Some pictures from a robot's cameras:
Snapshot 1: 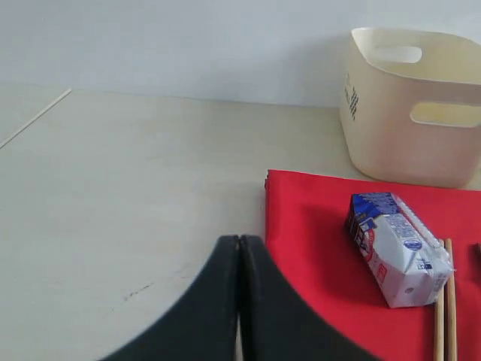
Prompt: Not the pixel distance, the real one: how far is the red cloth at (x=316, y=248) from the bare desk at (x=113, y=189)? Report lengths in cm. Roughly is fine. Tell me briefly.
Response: approx 25 centimetres

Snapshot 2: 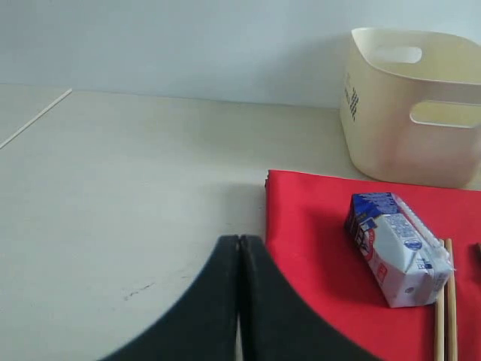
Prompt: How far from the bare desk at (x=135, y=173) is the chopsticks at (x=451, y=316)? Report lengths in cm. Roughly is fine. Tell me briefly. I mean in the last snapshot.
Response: It's about 37 centimetres.

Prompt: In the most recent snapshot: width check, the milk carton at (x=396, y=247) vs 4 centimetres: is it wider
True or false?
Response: true

